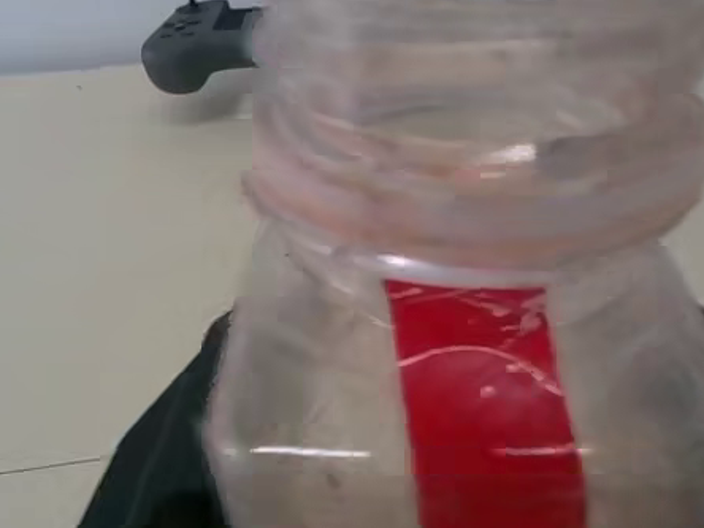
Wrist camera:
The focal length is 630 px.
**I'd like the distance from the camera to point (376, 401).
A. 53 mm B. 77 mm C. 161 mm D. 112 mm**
B.

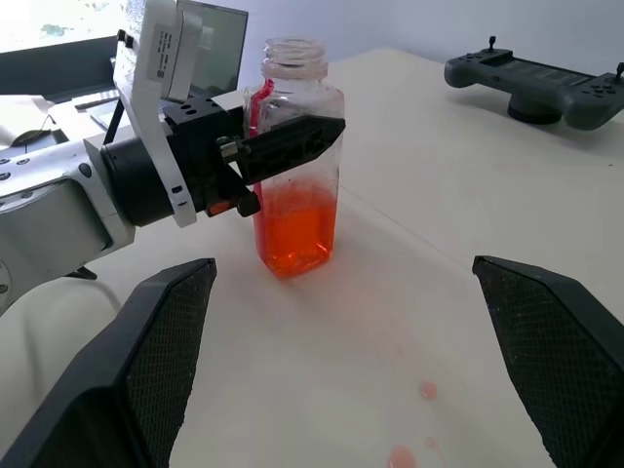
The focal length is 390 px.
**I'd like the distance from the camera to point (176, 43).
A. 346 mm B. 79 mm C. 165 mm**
C.

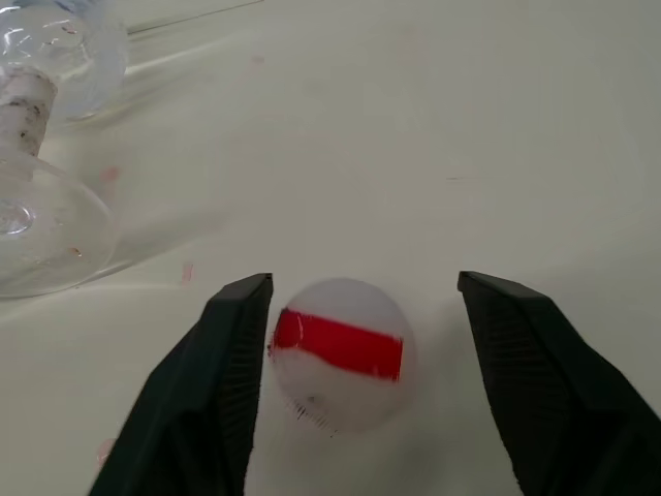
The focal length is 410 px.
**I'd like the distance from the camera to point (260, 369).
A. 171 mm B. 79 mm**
B.

